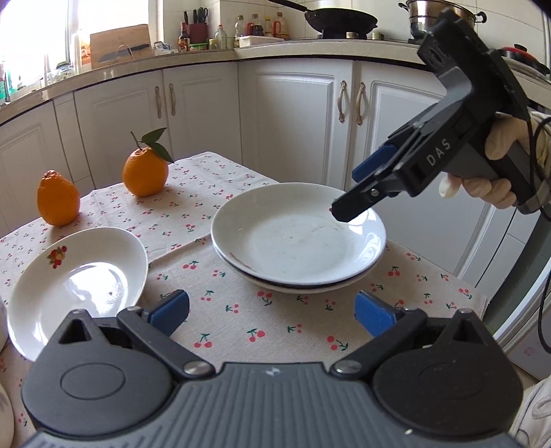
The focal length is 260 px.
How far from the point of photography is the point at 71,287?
0.22 meters

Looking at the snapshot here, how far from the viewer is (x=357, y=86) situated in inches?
26.97

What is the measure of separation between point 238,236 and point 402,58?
63.5cm

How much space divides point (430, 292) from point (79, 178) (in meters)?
1.15

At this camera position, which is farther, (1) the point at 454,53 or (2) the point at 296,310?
(2) the point at 296,310

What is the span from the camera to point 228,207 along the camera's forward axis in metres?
0.29

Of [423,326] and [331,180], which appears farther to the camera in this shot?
[331,180]

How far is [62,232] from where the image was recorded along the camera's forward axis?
1.028ft

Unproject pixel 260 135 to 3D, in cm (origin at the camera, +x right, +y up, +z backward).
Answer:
(-5.7, 45.1, -115.1)

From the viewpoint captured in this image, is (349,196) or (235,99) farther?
(235,99)

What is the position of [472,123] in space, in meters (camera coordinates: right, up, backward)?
(0.129, 0.070, -0.117)

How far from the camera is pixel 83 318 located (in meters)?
0.08

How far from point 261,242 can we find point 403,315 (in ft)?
0.67

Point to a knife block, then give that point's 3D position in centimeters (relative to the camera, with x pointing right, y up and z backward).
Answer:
[196, 29], at (-45.1, 118.5, -110.8)

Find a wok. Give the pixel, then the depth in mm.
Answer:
(339, 17), 705 mm

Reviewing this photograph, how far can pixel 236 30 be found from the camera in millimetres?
1097

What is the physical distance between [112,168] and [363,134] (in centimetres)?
97.5

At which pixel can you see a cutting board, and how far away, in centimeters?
(120,43), 91.7 centimeters

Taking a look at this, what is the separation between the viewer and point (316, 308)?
22.0 centimetres

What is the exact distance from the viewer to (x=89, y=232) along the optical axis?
25.7 cm
